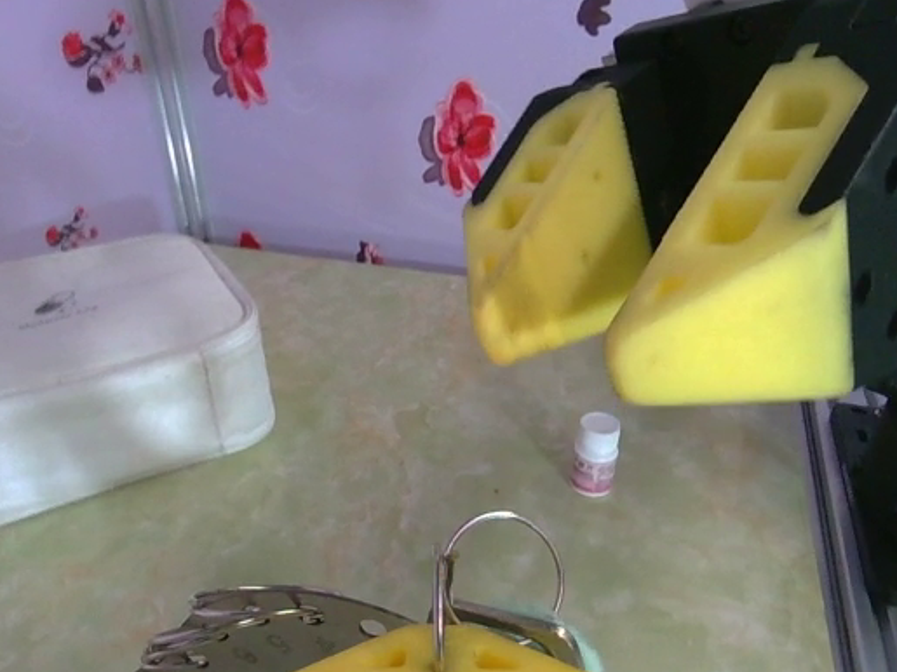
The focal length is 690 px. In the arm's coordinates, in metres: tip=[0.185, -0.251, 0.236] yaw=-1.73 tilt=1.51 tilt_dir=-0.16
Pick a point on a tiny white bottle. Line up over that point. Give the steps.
Tiny white bottle: at (593, 451)
Where the gripper would land: below the image
Gap right in the image ~ 0.092 m
Gap up in the image ~ 0.291 m
Image right, in the arm's axes = (cos(yaw), sin(yaw)) = (cos(-1.73), sin(-1.73)) = (-0.159, -0.987)
Image up, in the arm's axes = (-sin(yaw), cos(yaw)) = (0.987, -0.159)
Move = gap right * image right + gap up * image up = 0.092 * (-0.159, -0.987) + 0.291 * (0.987, -0.159) = (0.273, -0.137) m
Goal = tip + move = (0.185, -0.251) + (0.273, -0.137) = (0.458, -0.388) m
Distance to move = sqrt(0.273**2 + (-0.137)**2) = 0.305 m
Lined up before the move (within 0.02 m)? 0.305 >= 0.02, so no
